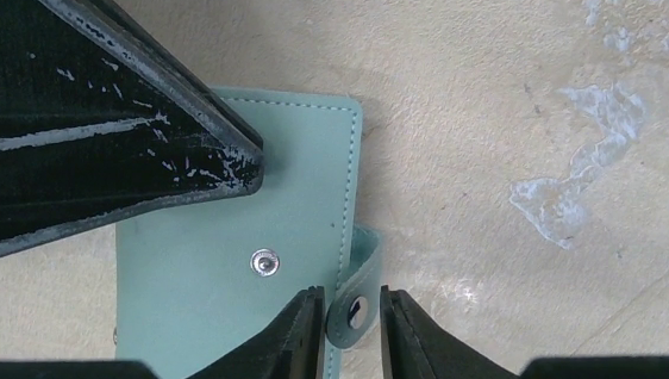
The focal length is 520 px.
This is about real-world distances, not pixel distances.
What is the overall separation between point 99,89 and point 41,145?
0.054 ft

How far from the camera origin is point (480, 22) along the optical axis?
16.6 centimetres

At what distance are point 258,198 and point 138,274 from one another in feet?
0.155

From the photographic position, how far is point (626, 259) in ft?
0.609

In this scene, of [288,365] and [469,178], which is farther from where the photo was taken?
[469,178]

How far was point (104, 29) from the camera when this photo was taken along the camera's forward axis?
0.101 meters

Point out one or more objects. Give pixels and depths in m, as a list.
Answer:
- metal snap [263,262]: 0.164 m

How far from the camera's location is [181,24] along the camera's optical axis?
0.551ft

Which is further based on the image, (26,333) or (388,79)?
(26,333)

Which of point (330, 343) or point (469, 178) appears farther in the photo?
point (469, 178)

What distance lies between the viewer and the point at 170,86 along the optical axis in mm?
117

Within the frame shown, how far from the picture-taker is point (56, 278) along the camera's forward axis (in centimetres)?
19.2

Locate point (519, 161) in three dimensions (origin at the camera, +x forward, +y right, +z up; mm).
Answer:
(177, 65, 10)

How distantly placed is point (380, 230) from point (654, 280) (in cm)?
10.6

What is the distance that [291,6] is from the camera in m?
0.166

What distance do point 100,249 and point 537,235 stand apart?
158 mm

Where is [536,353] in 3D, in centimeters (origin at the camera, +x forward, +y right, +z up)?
(19.7, 7.9, -6.4)

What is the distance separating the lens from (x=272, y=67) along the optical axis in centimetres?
17.1
